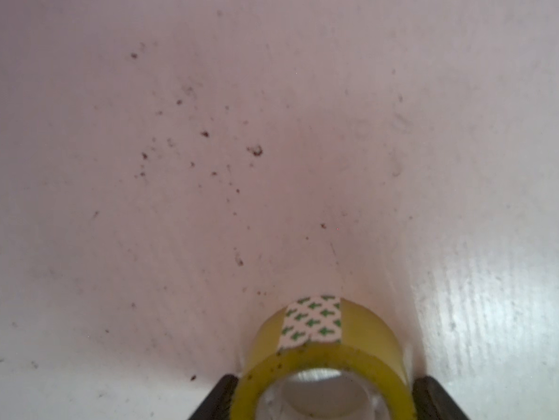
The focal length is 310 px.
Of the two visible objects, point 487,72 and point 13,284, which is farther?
point 13,284

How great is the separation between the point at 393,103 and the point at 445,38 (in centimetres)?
1.6

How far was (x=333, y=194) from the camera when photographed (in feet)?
0.258

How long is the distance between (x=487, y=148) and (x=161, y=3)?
0.080 meters

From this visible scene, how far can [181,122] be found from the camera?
0.265ft

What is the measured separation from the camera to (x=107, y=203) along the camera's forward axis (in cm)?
9.0

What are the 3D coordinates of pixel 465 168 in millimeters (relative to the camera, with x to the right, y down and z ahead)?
(45, -9, 71)

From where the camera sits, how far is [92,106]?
8.4 cm

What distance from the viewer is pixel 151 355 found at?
10.3 cm

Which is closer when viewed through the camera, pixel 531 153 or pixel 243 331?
pixel 531 153

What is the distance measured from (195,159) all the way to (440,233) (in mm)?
65

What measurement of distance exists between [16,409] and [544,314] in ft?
0.560

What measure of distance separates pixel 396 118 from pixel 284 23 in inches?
1.24

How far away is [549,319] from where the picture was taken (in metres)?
0.077

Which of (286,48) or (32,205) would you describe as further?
(32,205)

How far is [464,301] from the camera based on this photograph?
80mm

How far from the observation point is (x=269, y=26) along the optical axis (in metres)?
0.071

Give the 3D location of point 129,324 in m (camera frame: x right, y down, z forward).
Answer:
(-0.044, 0.032, 0.101)

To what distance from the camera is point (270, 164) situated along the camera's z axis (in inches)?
3.13

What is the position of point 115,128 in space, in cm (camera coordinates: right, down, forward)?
(-3.9, -1.9, 8.4)
